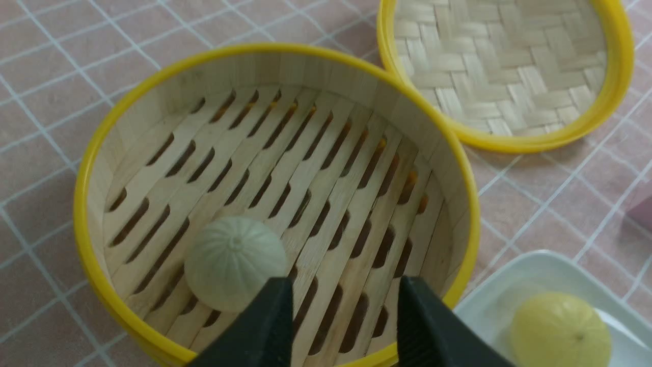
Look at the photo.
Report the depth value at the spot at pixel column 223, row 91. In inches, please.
12.5 in.
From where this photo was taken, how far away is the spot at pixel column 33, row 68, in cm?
36.0 cm.
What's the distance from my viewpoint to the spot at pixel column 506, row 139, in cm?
37.6 cm.
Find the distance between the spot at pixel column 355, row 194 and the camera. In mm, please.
306 mm.
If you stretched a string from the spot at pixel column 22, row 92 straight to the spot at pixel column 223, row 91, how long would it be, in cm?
16.0 cm.
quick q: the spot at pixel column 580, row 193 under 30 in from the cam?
Yes.
